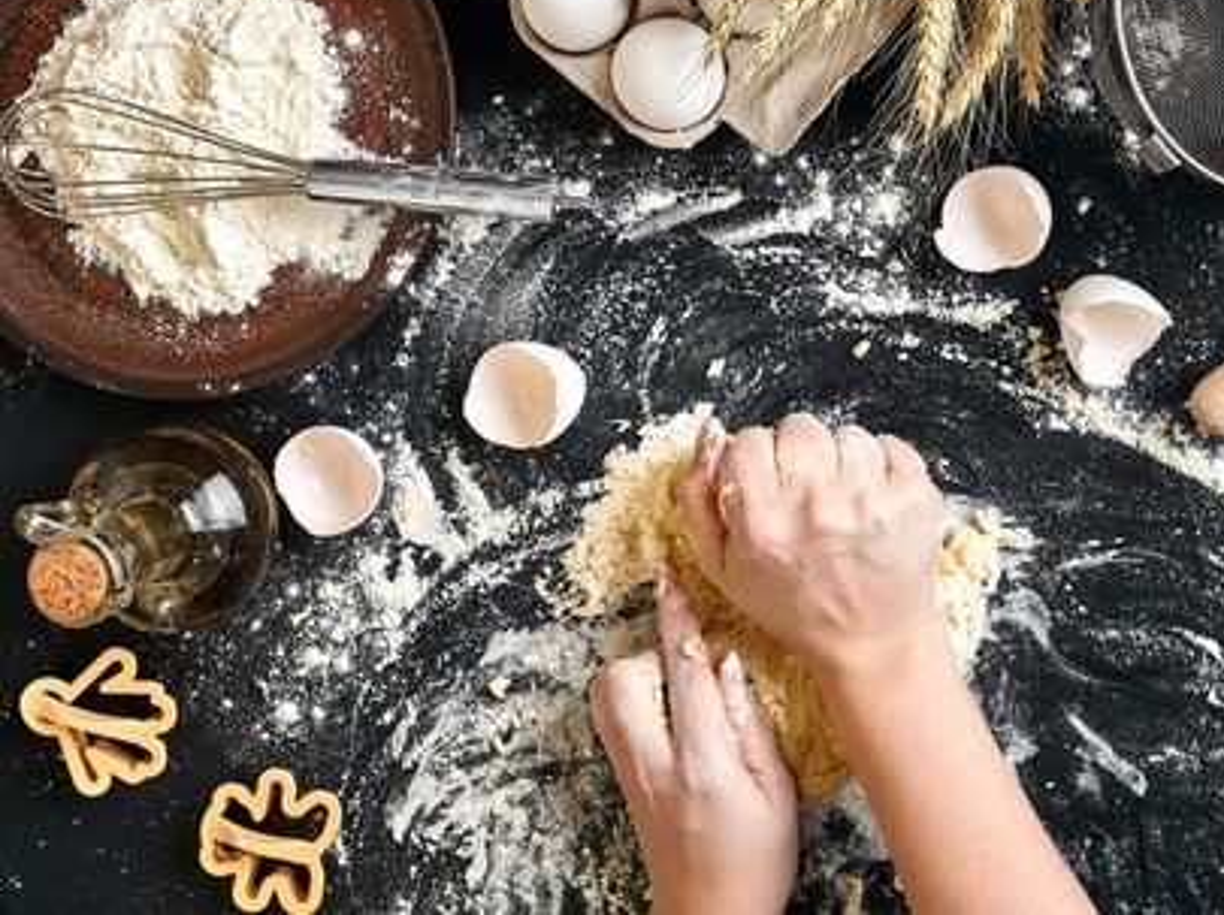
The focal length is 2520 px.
Q1. How far apart, point to point, are the crumbly dough at column 772, row 668 and the flour in bowl at column 213, row 86? Answer in cm. Return JSON.
A1. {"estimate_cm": 31.7}

